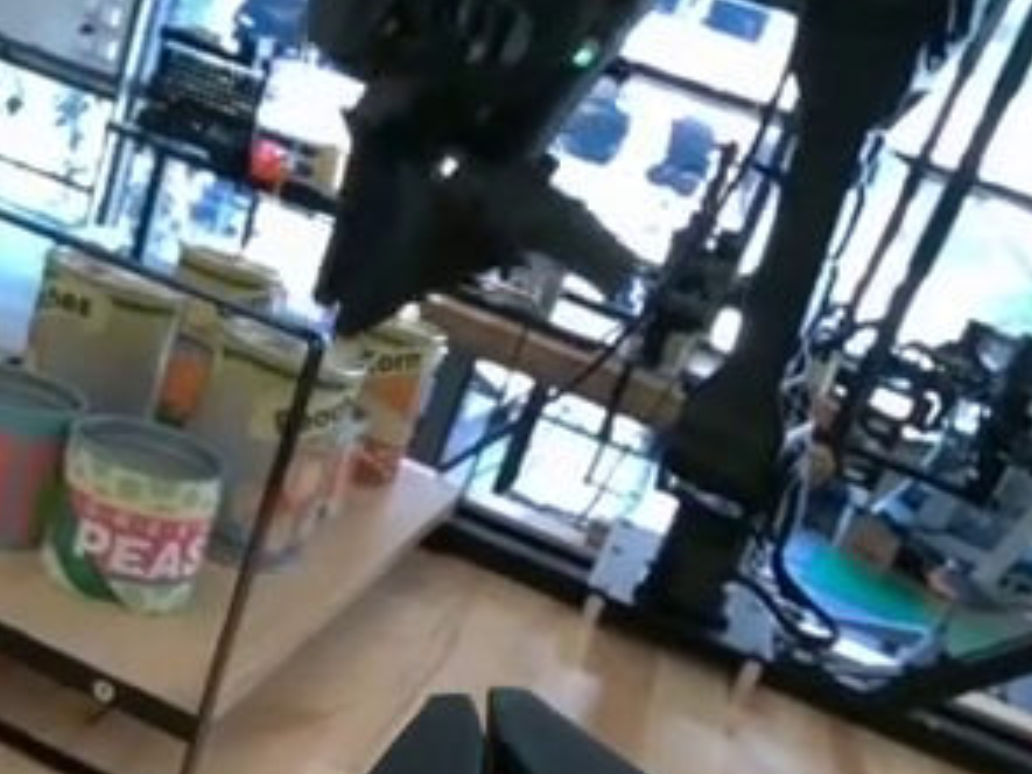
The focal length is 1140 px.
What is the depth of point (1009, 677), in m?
0.697
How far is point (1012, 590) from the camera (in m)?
3.719
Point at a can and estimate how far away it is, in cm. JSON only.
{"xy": [134, 513], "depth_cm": 42.6}
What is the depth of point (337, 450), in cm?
59.5
